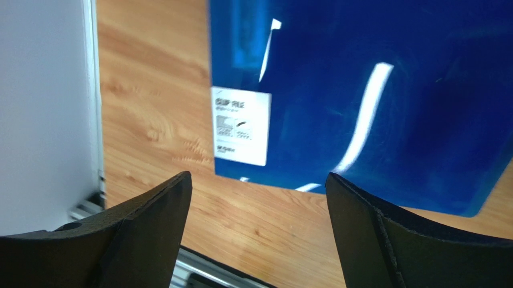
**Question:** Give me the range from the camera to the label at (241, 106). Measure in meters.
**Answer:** Depth: 0.227 m.

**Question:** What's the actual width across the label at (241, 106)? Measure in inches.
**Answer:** Maybe 2.0 in.

